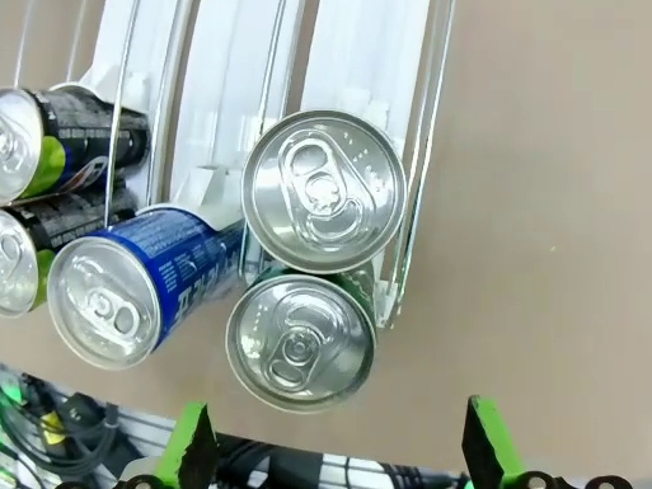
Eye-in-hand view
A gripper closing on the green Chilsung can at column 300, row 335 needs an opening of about 5.0 cm.
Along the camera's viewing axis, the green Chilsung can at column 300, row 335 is 15.1 cm out.
